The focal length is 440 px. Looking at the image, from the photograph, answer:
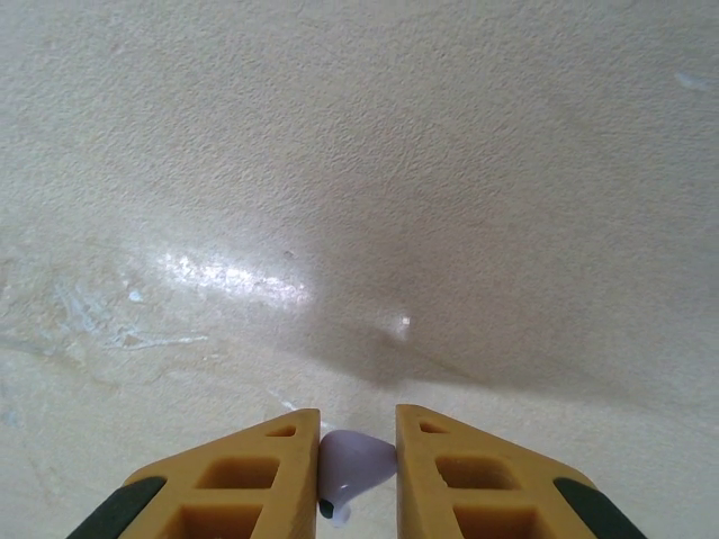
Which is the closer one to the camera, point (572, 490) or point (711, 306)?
point (572, 490)

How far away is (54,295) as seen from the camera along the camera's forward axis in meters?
0.114

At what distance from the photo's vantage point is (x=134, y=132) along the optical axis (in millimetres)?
91

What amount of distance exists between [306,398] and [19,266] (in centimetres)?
8.1

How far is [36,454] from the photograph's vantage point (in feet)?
0.475

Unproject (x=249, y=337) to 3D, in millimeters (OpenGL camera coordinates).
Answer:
(-27, -16, -108)

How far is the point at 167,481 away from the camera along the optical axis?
0.063 metres

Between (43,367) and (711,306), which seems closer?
(711,306)

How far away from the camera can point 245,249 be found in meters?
0.098

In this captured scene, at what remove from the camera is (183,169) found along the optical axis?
93 millimetres

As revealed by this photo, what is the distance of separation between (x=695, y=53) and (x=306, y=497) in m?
0.092

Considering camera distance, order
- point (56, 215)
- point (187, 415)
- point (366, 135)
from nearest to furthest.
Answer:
point (366, 135) < point (56, 215) < point (187, 415)

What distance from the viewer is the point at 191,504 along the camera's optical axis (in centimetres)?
5.9

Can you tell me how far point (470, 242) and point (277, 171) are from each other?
0.041 metres

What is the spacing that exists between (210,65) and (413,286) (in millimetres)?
59

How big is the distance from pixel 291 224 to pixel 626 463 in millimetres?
95

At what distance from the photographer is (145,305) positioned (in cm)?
11.0

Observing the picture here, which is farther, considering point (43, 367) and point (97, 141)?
point (43, 367)

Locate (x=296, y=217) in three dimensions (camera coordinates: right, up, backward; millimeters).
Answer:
(-13, 11, -93)

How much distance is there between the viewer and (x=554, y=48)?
7.2 centimetres

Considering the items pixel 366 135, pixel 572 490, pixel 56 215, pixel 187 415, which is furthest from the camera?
pixel 187 415

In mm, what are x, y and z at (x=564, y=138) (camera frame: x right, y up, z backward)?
(36, 23, -78)

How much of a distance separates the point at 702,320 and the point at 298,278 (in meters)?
0.082
